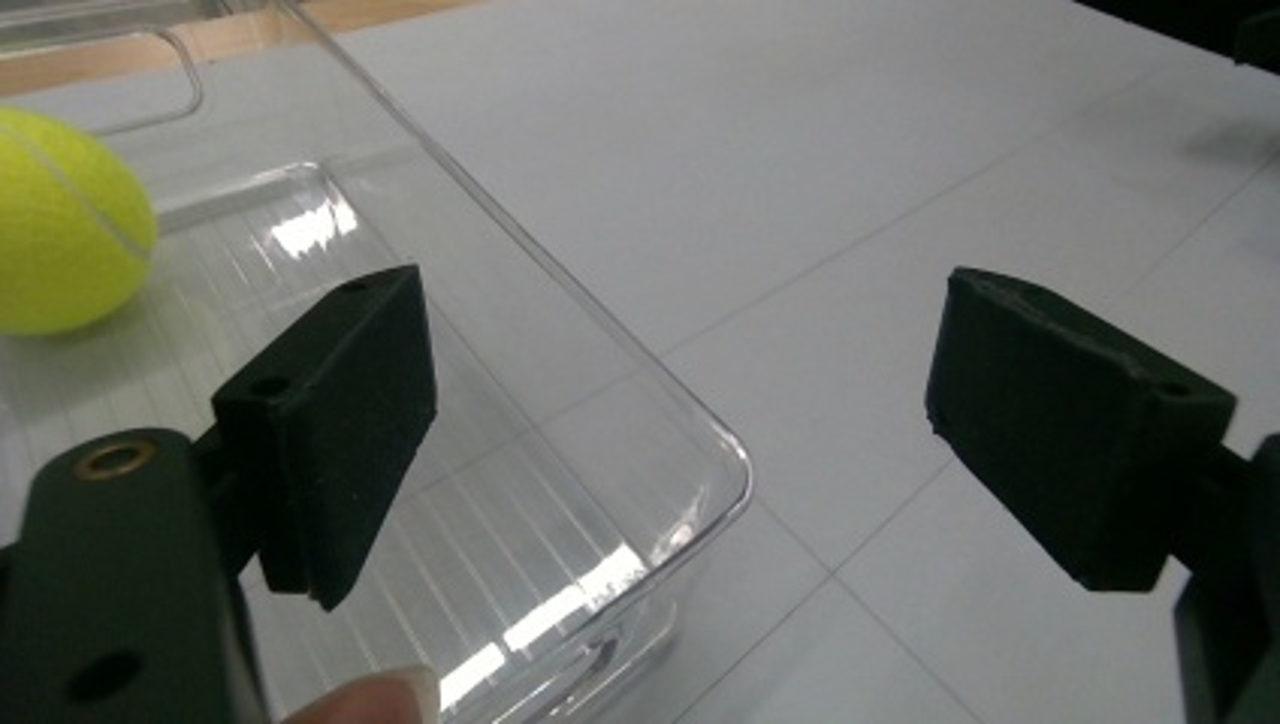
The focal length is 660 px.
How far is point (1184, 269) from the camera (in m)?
0.305
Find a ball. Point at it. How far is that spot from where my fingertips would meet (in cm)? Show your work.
Where the fingertips would meet: at (668, 333), depth ~ 10.8 cm
Ball: at (61, 227), depth ~ 18.2 cm
Forward = object depth - fingertip depth = 18.2 - 10.8 = 7.4 cm
Right of the fingertips ~ -16.7 cm
Down from the fingertips ~ -3.3 cm
Distance = sqrt(forward**2 + right**2 + down**2) = sqrt(7.4**2 + (-16.7)**2 + (-3.3)**2) = 18.6 cm
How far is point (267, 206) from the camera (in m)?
0.258
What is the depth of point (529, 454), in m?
0.195
